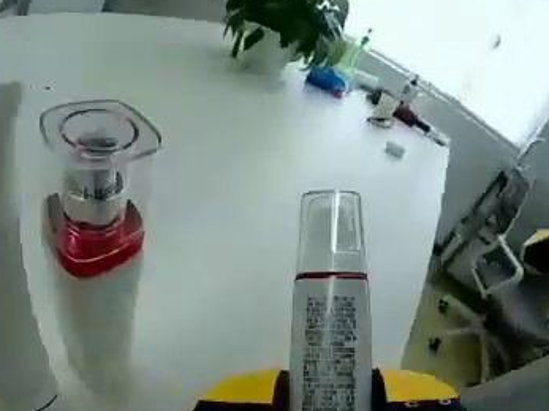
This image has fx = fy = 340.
If I'm looking through this camera, how far away is the point at (228, 37)?
Options: 1.19 m | 0.81 m
-> 1.19 m
What is the Euclidean distance between the point at (189, 146) and the point at (228, 37)?
Options: 0.95 m | 1.75 m | 0.51 m | 3.22 m
-> 0.95 m
For this image, determine the depth of the point at (184, 30).
Options: 0.49 m | 0.72 m | 1.04 m | 1.50 m
-> 1.04 m
